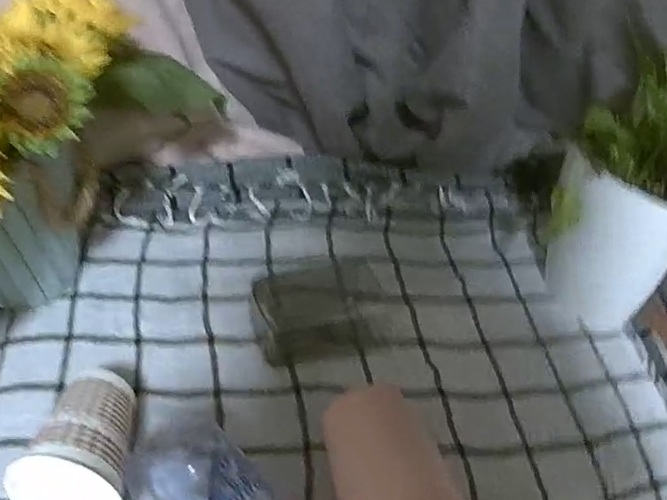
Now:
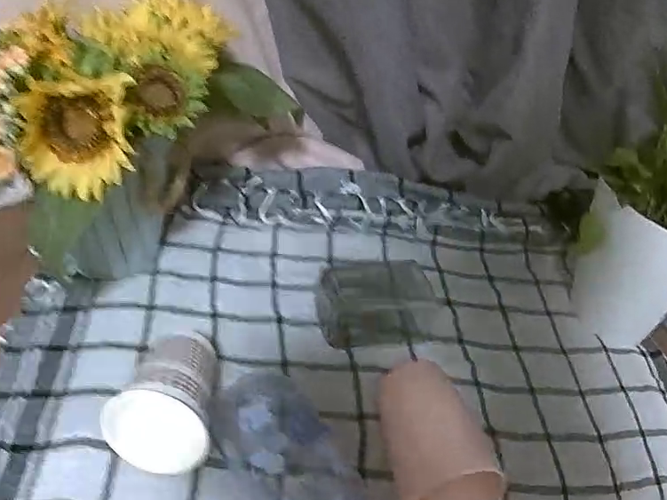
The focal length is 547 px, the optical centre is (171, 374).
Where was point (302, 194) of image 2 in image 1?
[234, 189]
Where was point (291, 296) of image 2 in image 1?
[225, 309]
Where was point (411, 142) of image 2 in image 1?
[352, 119]
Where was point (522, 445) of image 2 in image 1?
[497, 462]
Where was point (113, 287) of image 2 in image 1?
[29, 317]
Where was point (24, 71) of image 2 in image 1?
out of view
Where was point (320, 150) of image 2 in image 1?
[253, 137]
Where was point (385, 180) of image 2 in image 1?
[327, 164]
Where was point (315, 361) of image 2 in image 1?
[253, 385]
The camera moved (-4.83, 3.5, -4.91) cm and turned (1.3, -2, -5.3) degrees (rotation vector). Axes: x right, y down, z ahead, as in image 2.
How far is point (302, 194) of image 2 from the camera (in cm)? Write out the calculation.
Match in image 1: (234, 189)
Lens distortion: too large to triangulate
Estimated depth ≈ 59.1 cm
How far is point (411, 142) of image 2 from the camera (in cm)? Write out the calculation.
Match in image 1: (352, 119)
Lens distortion: too large to triangulate
Estimated depth ≈ 53.8 cm
